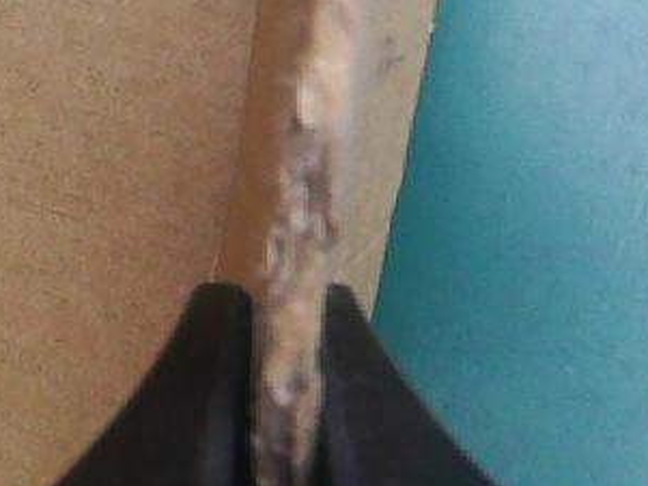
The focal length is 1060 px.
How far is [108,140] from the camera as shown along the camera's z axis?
0.216 metres

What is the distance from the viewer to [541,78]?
245 millimetres

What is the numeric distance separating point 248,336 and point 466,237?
0.490ft

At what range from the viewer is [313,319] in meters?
0.108

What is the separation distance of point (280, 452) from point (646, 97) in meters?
0.166

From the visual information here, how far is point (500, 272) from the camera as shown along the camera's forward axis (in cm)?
24.9

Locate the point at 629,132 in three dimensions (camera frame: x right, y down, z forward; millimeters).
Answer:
(68, -25, 242)

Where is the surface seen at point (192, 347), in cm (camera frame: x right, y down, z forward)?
(-1.2, 1.0, 10.3)

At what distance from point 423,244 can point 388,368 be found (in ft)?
0.498

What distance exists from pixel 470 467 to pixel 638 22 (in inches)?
6.96

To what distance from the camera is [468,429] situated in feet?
0.829

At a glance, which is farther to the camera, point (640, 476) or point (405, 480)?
point (640, 476)

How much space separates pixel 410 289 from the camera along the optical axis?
25.3cm

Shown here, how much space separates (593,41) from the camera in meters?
0.242

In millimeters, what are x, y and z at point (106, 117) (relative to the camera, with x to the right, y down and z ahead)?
(-45, -25, 215)

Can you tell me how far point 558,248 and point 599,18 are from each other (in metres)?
0.053

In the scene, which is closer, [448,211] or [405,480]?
[405,480]

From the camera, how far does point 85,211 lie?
22.0 cm

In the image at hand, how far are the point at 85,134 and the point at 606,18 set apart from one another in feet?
0.392

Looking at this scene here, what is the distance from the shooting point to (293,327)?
0.108m

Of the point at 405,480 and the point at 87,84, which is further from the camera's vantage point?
the point at 87,84
